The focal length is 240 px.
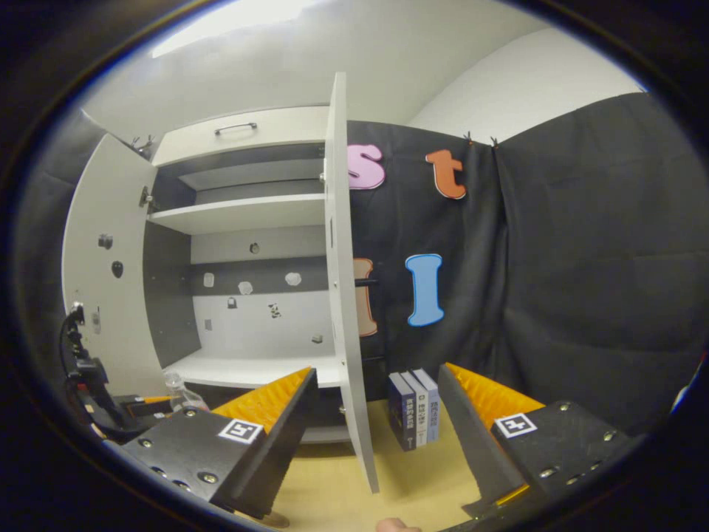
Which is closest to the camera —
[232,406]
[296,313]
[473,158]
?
[232,406]

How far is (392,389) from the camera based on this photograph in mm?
548

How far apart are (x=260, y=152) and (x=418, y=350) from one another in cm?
90.2

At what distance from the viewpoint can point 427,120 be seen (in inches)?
60.13

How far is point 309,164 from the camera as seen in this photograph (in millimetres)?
624

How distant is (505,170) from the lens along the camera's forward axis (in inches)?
31.95

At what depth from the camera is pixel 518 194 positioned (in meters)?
0.744

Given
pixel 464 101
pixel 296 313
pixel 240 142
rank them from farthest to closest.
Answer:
pixel 464 101 > pixel 296 313 > pixel 240 142

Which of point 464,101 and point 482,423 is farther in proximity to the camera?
point 464,101

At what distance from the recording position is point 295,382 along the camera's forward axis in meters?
0.127

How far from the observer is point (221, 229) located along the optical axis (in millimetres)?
656

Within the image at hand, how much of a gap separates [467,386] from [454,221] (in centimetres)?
86.4

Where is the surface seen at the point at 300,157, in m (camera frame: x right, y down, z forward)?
(-0.151, -0.335, 0.571)

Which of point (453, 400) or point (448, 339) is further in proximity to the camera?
point (448, 339)

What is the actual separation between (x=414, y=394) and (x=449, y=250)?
0.599 metres

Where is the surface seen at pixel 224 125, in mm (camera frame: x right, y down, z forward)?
(-365, -431, 462)

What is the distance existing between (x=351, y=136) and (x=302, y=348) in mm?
957

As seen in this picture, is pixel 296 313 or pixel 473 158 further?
pixel 473 158

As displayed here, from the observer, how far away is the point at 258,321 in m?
0.713

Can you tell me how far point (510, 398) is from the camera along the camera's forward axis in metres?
0.082

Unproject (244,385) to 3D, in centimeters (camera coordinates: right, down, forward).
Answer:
(-26.5, 31.1, 44.3)

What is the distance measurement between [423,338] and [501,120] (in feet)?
4.227

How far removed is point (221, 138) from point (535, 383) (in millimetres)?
1348
